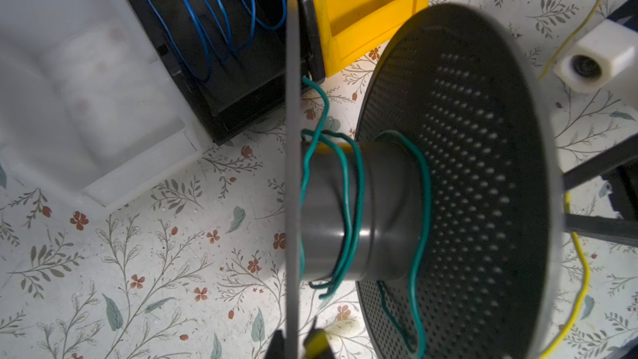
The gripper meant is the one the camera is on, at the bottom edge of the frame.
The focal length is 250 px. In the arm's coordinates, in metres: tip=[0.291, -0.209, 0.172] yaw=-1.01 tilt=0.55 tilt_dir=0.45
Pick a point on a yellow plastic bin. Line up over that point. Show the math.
Yellow plastic bin: pixel (353, 35)
Where the gripper would land: (294, 345)
Error right in the picture ≈ 0.062 m
Error up in the picture ≈ 0.204 m
Picture right, in the arm's axes = (cos(yaw), sin(yaw)) = (cos(-1.01), sin(-1.01)) = (0.532, -0.847)
Picture up, in the arm's axes = (-sin(yaw), cos(yaw)) = (0.847, 0.532)
Move = error right × picture right + error up × picture up = 0.062 × (0.532, -0.847) + 0.204 × (0.847, 0.532) = (0.206, 0.056) m
Goal = tip + move = (0.291, -0.209) + (0.206, 0.056) = (0.497, -0.153) m
Distance to move = √(0.206² + 0.056²) = 0.213 m
Lined up before moving (within 0.02 m)? 0.213 ≥ 0.02, so no
